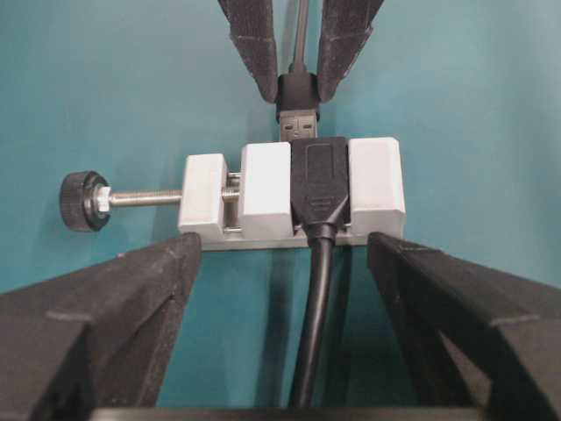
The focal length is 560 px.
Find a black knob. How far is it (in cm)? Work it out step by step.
Location: (81, 215)
Edges: (84, 171), (84, 231)
Size in the image = 231 - 171 = 60 px
Actual size: about 1.9 cm
Depth = focal length * actual size / size in the image = 560 * 1.9 / 60 = 17.7 cm
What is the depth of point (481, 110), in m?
0.198
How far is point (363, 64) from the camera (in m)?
0.215
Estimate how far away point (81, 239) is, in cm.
19.2
